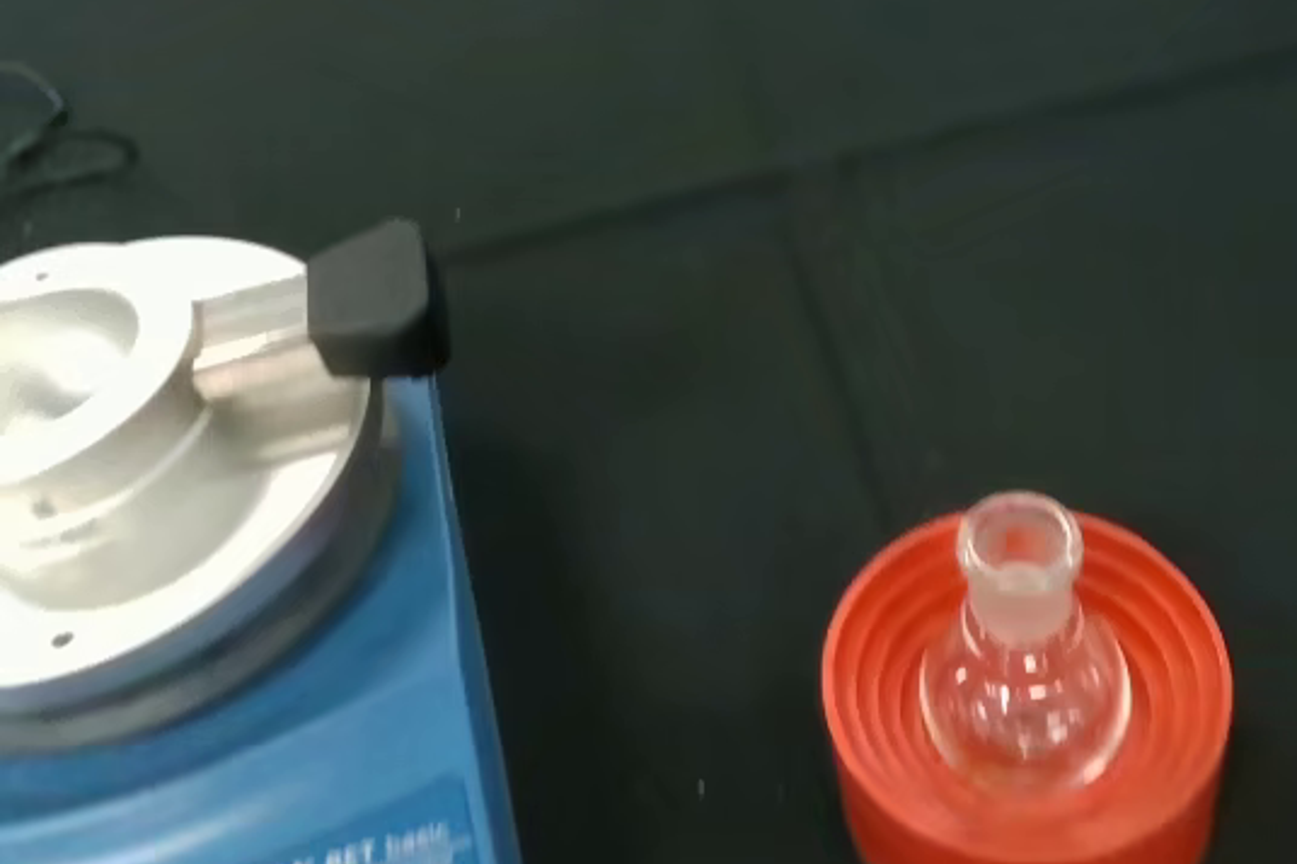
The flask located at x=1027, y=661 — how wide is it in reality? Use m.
Probably around 0.044 meters.
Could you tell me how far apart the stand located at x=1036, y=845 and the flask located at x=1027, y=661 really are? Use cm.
approx 3.9 centimeters
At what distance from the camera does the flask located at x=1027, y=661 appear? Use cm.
It's 33.1 centimeters away.
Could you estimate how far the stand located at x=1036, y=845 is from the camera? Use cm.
32.1 centimeters or so.
